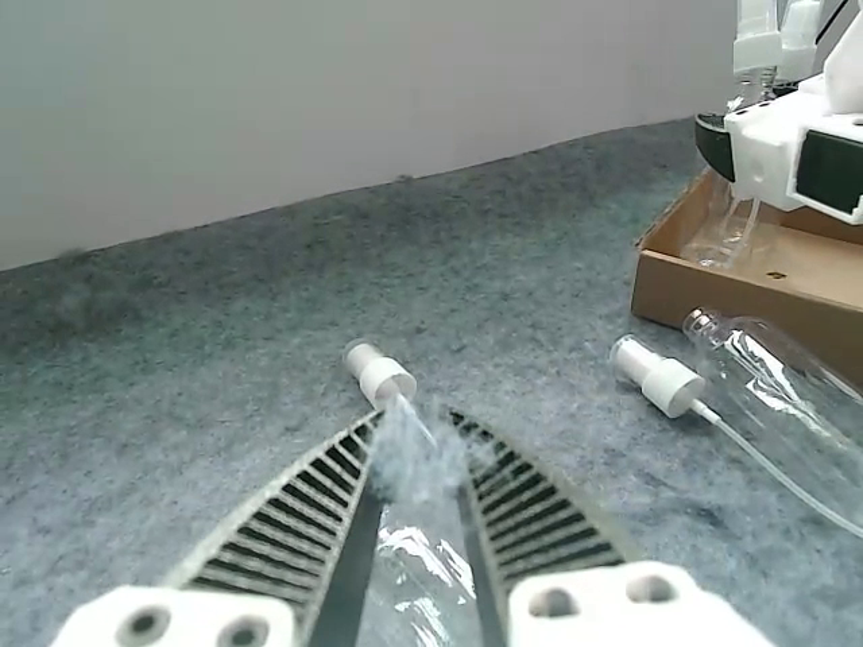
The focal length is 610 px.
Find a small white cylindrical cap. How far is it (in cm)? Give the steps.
Pixel: (382, 378)
Edge pixels: (361, 390), (393, 358)
Span in pixels = √((393 - 361)² + (390 - 358)²) = 45 px
Actual span ≈ 2.1 cm
Distance = focal length · actual span / span in pixels = 610 · 2.1 / 45 = 28.5 cm
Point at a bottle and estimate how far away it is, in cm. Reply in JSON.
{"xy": [771, 390], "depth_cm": 28.0}
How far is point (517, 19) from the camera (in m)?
0.463
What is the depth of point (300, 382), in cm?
31.1
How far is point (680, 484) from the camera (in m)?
0.249
